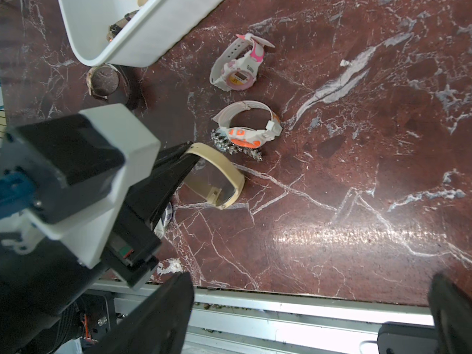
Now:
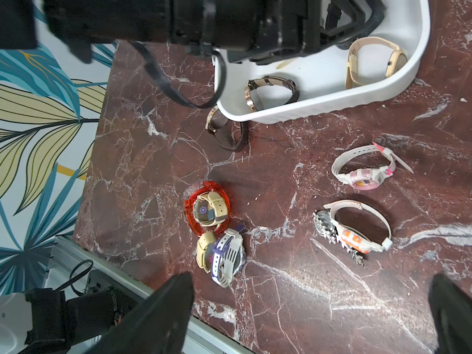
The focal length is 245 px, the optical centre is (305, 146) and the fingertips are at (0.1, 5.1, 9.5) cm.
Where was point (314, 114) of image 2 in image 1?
[183, 32]
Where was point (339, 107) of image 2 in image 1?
[199, 13]
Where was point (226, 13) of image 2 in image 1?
out of view
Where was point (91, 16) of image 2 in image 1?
out of view
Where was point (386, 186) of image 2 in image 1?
[265, 77]
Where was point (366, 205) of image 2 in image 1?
[250, 100]
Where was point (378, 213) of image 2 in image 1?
[262, 104]
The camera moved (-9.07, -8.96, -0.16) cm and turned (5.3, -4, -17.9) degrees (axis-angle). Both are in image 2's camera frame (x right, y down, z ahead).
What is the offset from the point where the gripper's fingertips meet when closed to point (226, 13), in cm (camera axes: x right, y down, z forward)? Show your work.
Match in image 1: out of view, so can't triangulate
Estimated depth ≈ 15.6 cm
Right of the camera ≈ -5.0 cm
Down from the camera ≈ -7.9 cm
Offset = (right, down, depth) - fingertips = (-5.0, -7.9, 15.6) - (0.1, 5.1, 9.5) = (-5.1, -13.0, 6.1) cm
Is that point where the fingertips would close? no
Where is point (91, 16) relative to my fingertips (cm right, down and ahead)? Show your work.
Match in image 1: out of view, so can't triangulate
Estimated depth ≈ 12.6 cm
Right of the camera ≈ -11.0 cm
Down from the camera ≈ -6.3 cm
Offset = (right, down, depth) - fingertips = (-11.0, -6.3, 12.6) - (0.1, 5.1, 9.5) = (-11.1, -11.4, 3.1) cm
Is that point where the fingertips would close? no
